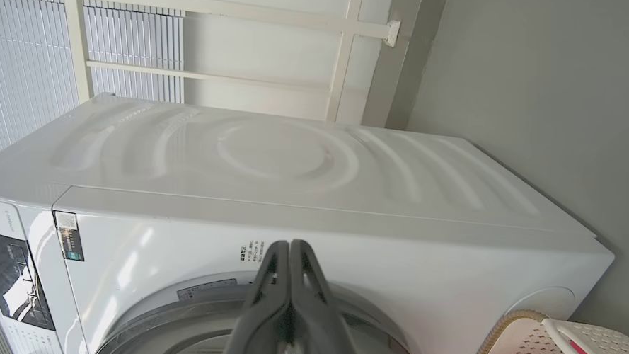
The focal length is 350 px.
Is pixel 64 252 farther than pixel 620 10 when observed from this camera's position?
No

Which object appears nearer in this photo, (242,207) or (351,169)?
(242,207)

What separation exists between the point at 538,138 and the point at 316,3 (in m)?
0.801

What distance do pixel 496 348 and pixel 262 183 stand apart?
0.388 meters

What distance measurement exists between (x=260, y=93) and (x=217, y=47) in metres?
0.206

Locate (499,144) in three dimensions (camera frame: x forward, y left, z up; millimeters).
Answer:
(739, -367, 64)

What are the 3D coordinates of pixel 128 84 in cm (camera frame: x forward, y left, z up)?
(116.2, 64.8, 32.2)

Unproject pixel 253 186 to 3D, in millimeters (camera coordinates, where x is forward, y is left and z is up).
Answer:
(451, 81, -14)

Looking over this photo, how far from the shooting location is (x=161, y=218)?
36.2 cm

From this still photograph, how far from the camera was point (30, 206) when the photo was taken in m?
0.341

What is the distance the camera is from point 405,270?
1.387 feet

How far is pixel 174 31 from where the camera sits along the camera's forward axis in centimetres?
111.5

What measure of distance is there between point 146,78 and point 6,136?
605 mm

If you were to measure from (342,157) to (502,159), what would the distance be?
347mm

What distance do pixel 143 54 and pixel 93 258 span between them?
3.170 ft

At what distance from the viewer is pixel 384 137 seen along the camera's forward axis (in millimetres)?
721

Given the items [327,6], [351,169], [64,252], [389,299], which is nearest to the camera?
[64,252]

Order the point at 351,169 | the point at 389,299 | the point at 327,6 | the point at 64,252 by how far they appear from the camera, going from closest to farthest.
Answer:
the point at 64,252 < the point at 389,299 < the point at 351,169 < the point at 327,6

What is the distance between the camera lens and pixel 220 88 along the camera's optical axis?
1.207 m

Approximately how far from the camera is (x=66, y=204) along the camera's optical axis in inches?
13.84

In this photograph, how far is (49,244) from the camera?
0.361 metres

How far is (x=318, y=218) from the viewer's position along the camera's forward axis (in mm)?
409
